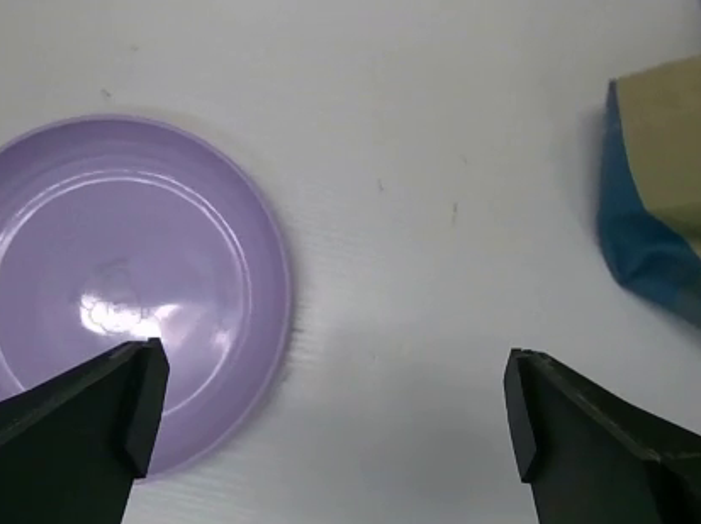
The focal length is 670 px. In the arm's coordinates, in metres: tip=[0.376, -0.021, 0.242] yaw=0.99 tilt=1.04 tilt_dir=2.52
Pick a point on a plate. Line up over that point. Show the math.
Plate: pixel (104, 231)
Going straight down, the gripper lands at: (322, 382)
Gap right in the image: about -0.124 m
Gap up in the image: about 0.082 m
Image right, in the arm's axes = (cos(yaw), sin(yaw)) = (cos(0.99), sin(0.99)) = (0.549, 0.836)
Image up, in the arm's axes = (-sin(yaw), cos(yaw)) = (-0.836, 0.549)
Move = gap right * image right + gap up * image up = -0.124 * (0.549, 0.836) + 0.082 * (-0.836, 0.549) = (-0.137, -0.059) m
Target = tip + move = (0.376, -0.021) + (-0.137, -0.059) = (0.239, -0.080) m
Length of the move = sqrt((-0.137)^2 + (-0.059)^2) = 0.149 m
Lined up already (within 0.02 m)? 0.149 >= 0.02, so no
